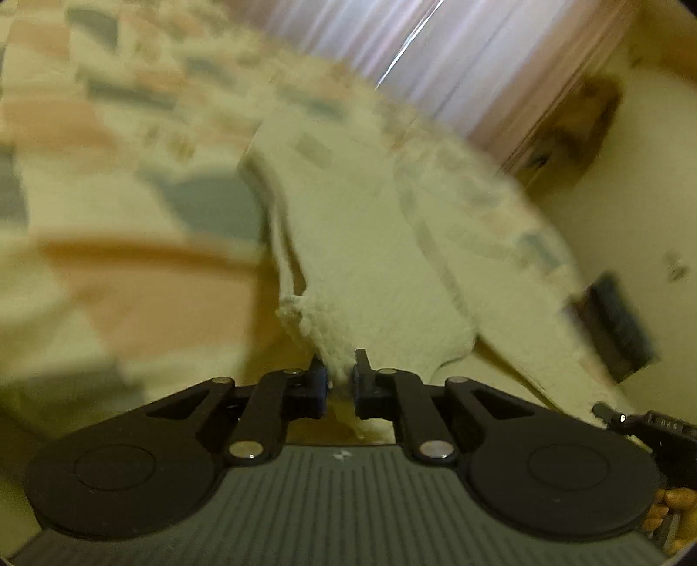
depth from camera for the spot at (281,84)
Measure in cm. No need to be exact.

about 66 cm

Determine whether the spot at (169,382) is positioned at a distance of less than 27 cm from the camera. Yes or no?

yes

Check if the spot at (221,101) is closer to camera than the spot at (166,507). Yes or no?

no

Based on this photo, what's the distance between the spot at (224,66) and the spot at (142,222)? Measure in cm. No need to be exact.

about 55 cm

I'd like the distance from the camera to the spot at (142,222). Measure in cm. No need to be exact.

about 22 cm

I'm trying to tell which is farther from the camera, the spot at (224,66) or the spot at (560,207).

the spot at (560,207)

